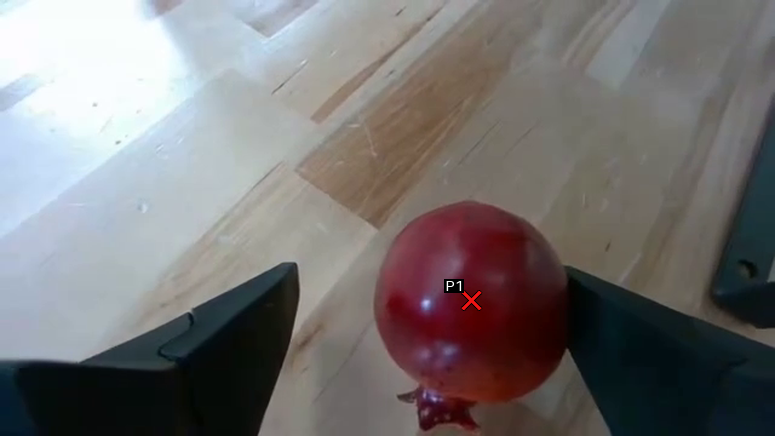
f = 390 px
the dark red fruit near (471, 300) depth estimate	8 centimetres
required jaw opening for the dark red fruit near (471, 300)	5 centimetres
